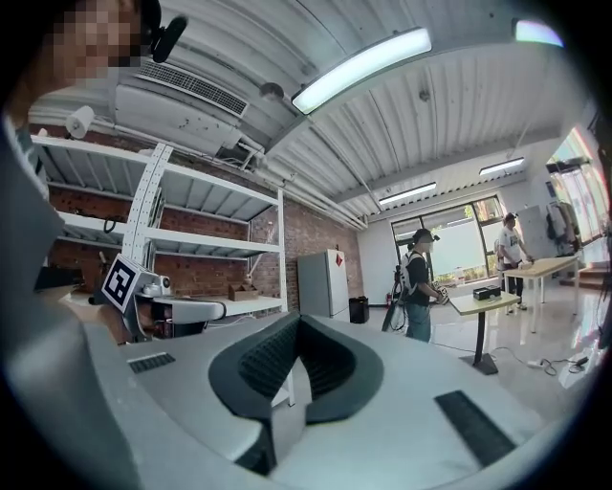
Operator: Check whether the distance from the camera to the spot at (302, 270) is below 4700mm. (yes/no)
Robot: Yes
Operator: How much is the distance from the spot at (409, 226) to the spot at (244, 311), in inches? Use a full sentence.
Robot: The spot at (409, 226) and the spot at (244, 311) are 181.1in apart.
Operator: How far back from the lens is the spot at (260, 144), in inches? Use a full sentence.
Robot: Along the camera's viewing axis, the spot at (260, 144) is 62.7in out.
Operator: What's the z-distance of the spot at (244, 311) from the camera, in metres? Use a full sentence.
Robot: The z-distance from the camera to the spot at (244, 311) is 0.806m.
